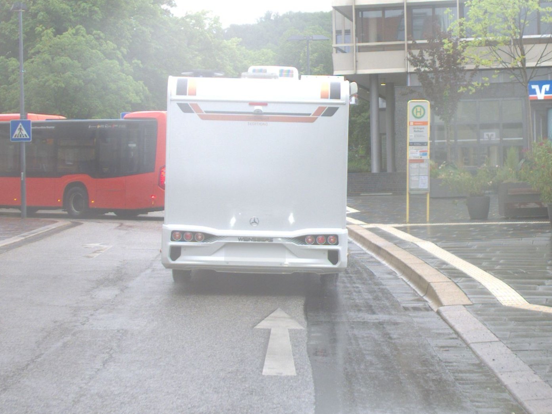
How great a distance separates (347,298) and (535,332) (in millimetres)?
3715

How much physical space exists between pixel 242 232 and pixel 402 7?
52.9 meters

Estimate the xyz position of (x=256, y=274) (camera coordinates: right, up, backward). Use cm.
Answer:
(-22, -79, -1611)

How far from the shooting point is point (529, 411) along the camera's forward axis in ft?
28.8

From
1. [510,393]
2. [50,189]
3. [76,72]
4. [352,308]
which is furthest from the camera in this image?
[76,72]

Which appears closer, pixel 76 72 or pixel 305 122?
pixel 305 122

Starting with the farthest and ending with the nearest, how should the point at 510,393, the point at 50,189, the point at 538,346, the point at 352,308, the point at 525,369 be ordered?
the point at 50,189 → the point at 352,308 → the point at 538,346 → the point at 525,369 → the point at 510,393

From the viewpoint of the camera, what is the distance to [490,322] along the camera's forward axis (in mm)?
13442

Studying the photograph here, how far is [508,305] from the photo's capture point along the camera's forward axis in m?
15.0

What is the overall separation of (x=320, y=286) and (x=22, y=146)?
86.0 ft

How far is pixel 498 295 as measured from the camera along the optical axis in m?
15.6

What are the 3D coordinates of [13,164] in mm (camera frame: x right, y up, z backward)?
(-8183, 1325, -42552)

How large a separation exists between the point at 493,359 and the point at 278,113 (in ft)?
18.9

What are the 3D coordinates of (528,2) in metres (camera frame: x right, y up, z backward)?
(6.02, 4.85, -32.24)

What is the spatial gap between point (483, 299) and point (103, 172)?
25157mm

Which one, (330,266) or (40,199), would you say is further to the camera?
(40,199)

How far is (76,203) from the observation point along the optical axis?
40.1 m

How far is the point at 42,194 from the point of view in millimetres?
40863

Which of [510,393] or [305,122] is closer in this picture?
[510,393]

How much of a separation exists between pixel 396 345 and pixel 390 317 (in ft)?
7.24

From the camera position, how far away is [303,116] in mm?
16095

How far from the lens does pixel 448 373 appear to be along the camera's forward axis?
10.4 m

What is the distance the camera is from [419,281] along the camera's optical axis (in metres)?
18.8
